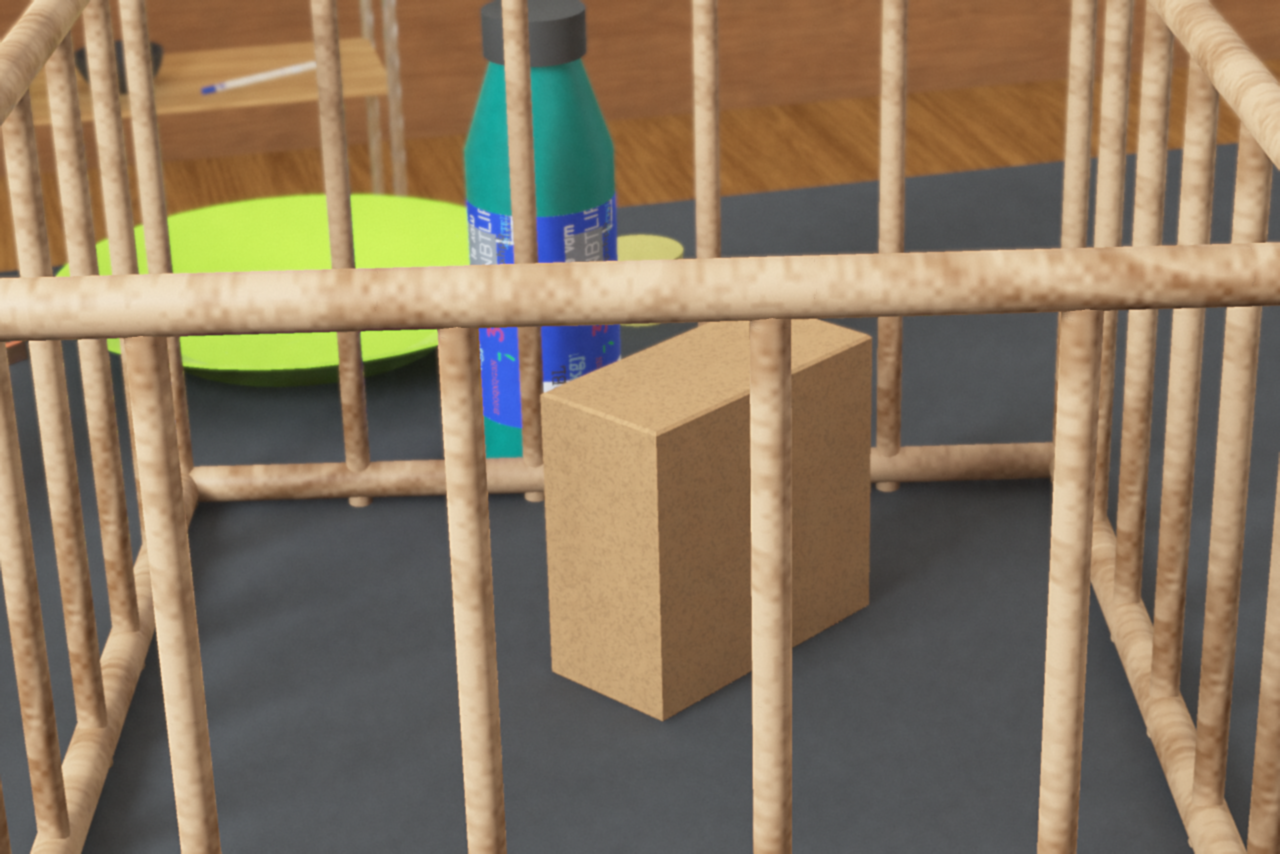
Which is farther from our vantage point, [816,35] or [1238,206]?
[816,35]

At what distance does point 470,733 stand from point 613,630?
0.612 ft

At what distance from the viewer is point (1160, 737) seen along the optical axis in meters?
0.606

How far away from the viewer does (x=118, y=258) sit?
2.203ft

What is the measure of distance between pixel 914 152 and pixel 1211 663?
355.4cm

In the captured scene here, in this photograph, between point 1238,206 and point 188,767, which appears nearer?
point 188,767

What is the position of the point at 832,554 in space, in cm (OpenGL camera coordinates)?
(5.0, -3.3, -67.0)

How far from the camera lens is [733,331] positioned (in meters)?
0.662

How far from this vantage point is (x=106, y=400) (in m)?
0.636

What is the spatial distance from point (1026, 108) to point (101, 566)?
3675mm

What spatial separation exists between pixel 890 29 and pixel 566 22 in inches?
3.64

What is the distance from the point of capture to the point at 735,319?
422mm

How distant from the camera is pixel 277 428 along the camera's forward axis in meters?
0.808

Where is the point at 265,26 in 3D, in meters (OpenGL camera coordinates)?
(-0.589, 0.630, -4.070)

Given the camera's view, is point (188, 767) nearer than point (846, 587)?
Yes

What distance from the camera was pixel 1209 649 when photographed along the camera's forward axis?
55.9 cm

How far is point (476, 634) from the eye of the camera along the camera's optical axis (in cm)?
44.5
